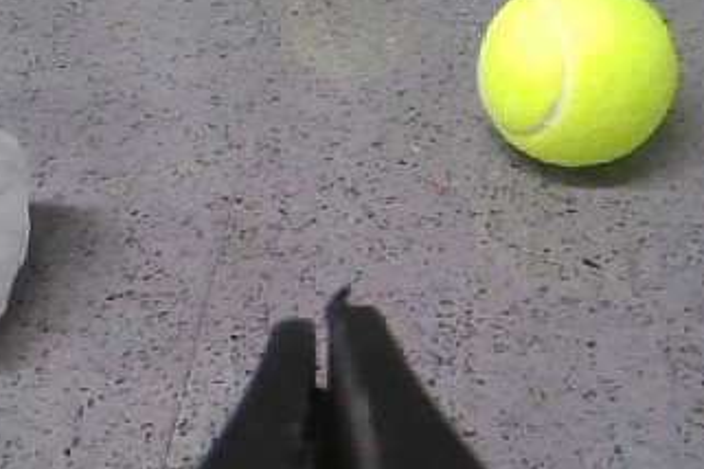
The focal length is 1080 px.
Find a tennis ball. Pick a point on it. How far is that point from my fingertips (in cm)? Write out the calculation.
Where the fingertips would meet: pixel (336, 395), depth ~ 11.7 cm
Tennis ball: pixel (575, 64), depth ~ 34.9 cm
Ahead = object depth - fingertip depth = 34.9 - 11.7 = 23.2 cm
Right of the fingertips ~ 8.3 cm
Down from the fingertips ~ -4.3 cm
Straight-line distance = sqrt(ahead**2 + right**2 + down**2) = sqrt(23.2**2 + 8.3**2 + (-4.3)**2) = 25.0 cm
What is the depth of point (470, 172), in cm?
38.8
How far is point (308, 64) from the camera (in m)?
0.448
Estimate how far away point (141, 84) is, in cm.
44.4
